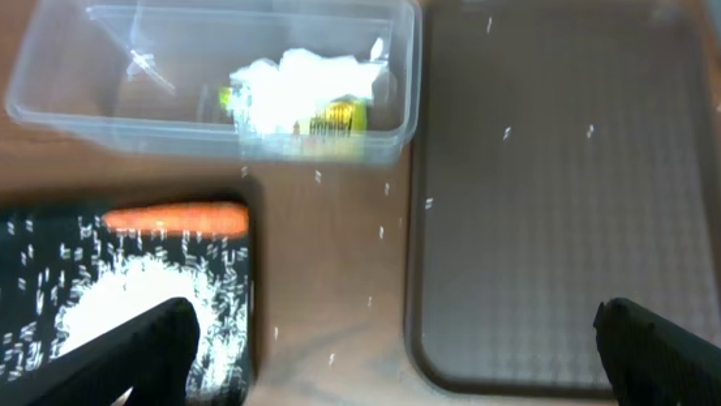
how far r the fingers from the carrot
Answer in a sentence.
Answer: The fingertips are 31.9 centimetres from the carrot.
